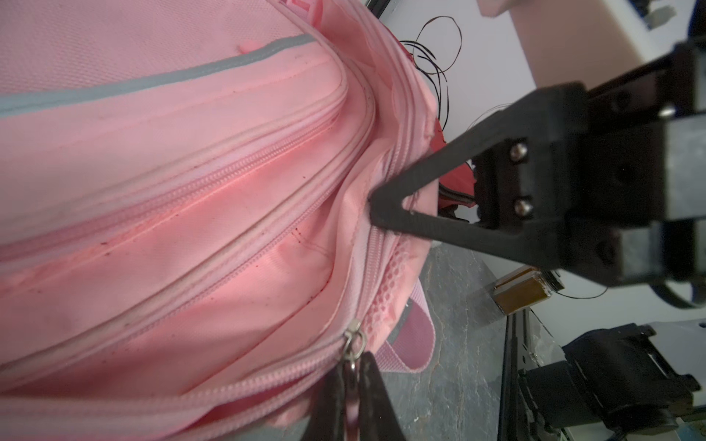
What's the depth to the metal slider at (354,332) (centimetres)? 9.0
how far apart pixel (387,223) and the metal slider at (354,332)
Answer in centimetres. 4.4
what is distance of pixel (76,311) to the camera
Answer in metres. 0.071
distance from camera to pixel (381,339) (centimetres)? 10.2
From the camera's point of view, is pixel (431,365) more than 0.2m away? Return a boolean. true
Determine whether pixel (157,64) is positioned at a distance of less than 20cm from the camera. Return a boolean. true
